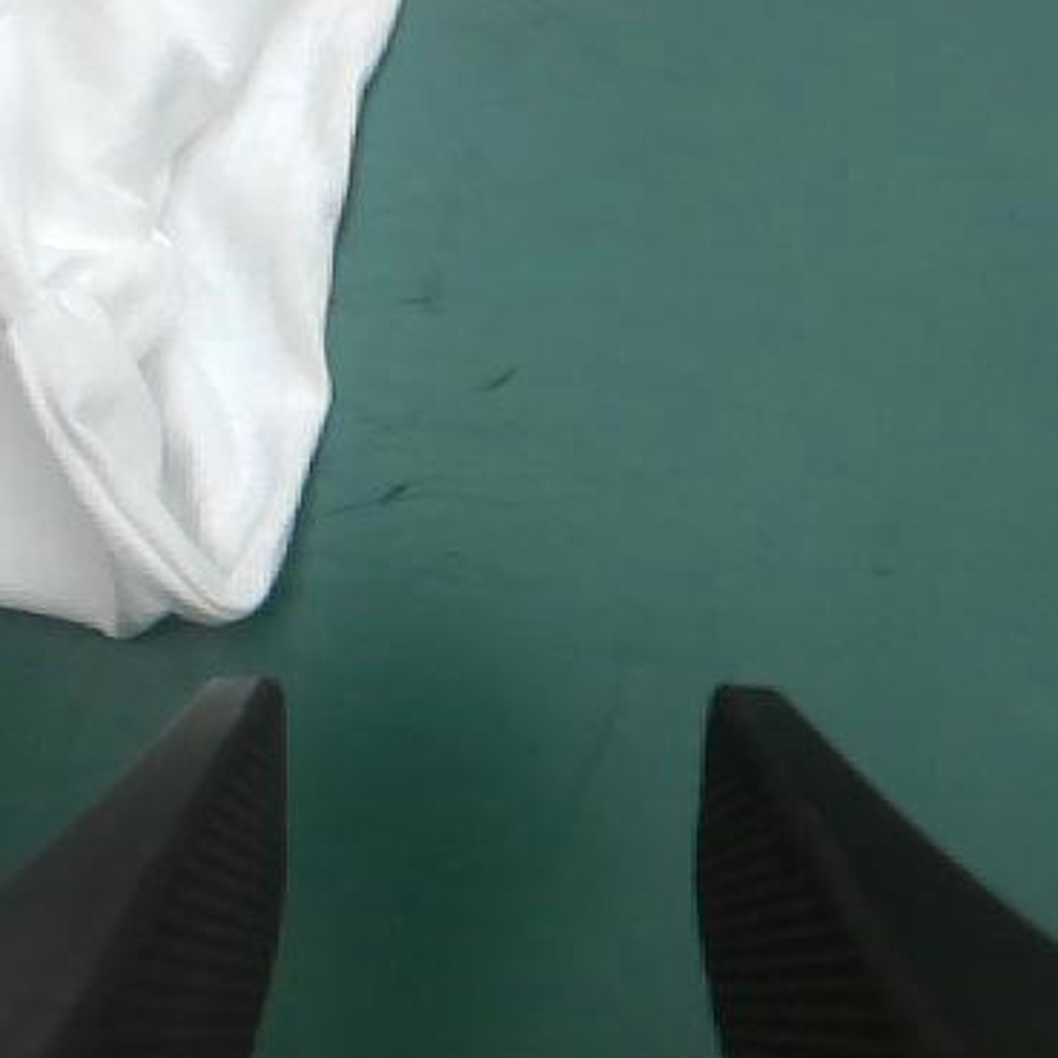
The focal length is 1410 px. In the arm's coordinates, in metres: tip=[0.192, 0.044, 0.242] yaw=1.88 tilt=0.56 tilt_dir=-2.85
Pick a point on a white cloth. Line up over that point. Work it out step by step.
White cloth: pixel (90, 21)
Spot straight below the gripper: (467, 734)
Error right in the image ≈ -0.082 m
Error up in the image ≈ 0.144 m
Image right, in the arm's axes = (cos(yaw), sin(yaw)) = (cos(1.88), sin(1.88)) = (-0.304, 0.953)
Image up, in the arm's axes = (-sin(yaw), cos(yaw)) = (-0.953, -0.304)
Move = error right · image right + error up · image up = -0.082 · (-0.304, 0.953) + 0.144 · (-0.953, -0.304) = (-0.112, -0.122) m
Target = tip + move = (0.192, 0.044) + (-0.112, -0.122) = (0.080, -0.078) m
Distance to move = √((-0.112)² + (-0.122)²) = 0.166 m
Lined up already (within 0.02 m)? 0.166 ≥ 0.02, so no
